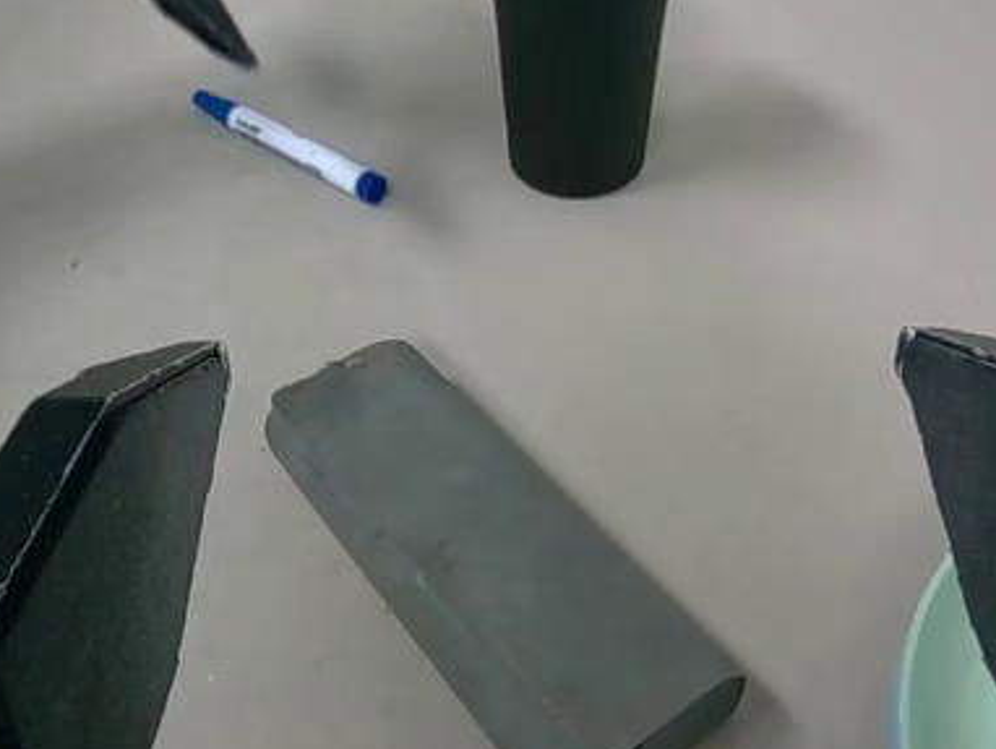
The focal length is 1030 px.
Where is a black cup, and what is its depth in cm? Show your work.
Location: (577, 134)
Endpoints: (495, 16), (659, 46)
Apparent size = sqrt((659 - 495)^2 + (46 - 16)^2) = 167 px
Physical size ≈ 6.1 cm
Distance from the camera = focal length * physical size / apparent size = 1030 * 6.1 / 167 = 37.6 cm
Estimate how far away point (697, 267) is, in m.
0.36
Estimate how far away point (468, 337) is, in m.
0.35
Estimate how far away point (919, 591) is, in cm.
26.6
